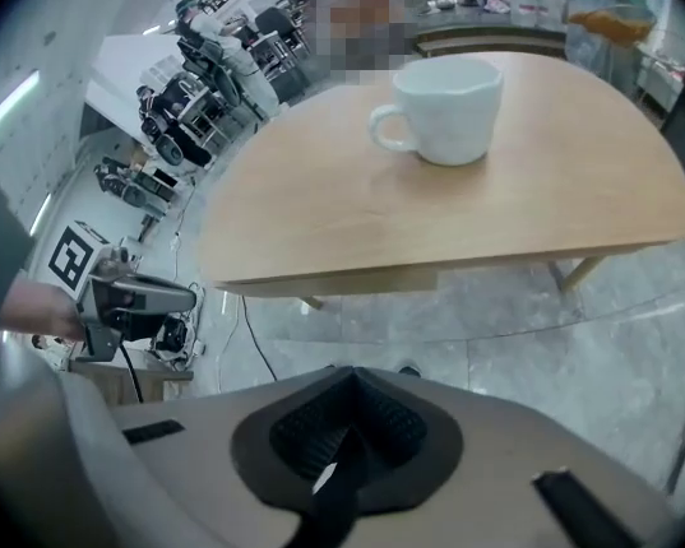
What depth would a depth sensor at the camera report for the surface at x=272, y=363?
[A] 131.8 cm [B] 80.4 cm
[B]
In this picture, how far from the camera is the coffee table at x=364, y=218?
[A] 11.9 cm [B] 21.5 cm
[B]
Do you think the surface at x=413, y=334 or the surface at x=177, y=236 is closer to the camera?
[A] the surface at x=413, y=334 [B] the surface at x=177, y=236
[A]
